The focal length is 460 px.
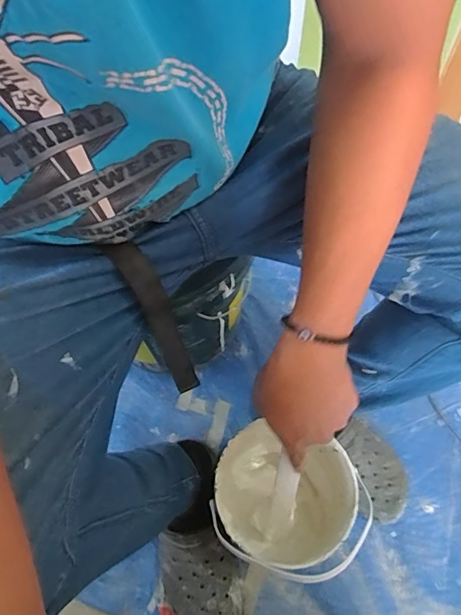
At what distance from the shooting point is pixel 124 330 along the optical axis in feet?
1.281

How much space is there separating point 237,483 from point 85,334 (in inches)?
17.20

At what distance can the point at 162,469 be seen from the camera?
57.3cm

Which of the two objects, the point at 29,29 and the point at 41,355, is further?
the point at 41,355

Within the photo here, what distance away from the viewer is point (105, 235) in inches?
13.59

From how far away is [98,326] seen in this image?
375 millimetres

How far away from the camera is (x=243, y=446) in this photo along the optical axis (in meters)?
0.680

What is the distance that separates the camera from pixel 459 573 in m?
0.677

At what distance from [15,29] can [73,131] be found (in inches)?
3.28

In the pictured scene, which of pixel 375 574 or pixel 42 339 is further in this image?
pixel 375 574

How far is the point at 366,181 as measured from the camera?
311mm

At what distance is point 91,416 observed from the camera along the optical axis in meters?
0.357

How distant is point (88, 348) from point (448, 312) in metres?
0.321

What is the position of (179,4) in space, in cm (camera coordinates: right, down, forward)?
(-2.3, -13.6, 20.6)

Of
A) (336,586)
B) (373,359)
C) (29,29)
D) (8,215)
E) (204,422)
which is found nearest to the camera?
(29,29)

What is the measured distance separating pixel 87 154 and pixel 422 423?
71.3 centimetres

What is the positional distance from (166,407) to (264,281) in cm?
30.3

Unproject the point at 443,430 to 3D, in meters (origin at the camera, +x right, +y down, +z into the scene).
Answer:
(0.359, 0.207, 0.769)

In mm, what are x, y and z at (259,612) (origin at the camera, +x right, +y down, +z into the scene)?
(41, 438, 657)

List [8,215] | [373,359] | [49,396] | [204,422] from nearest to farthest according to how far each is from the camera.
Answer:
[8,215]
[49,396]
[373,359]
[204,422]

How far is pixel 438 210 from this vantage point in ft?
1.260

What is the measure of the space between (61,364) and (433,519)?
0.636m
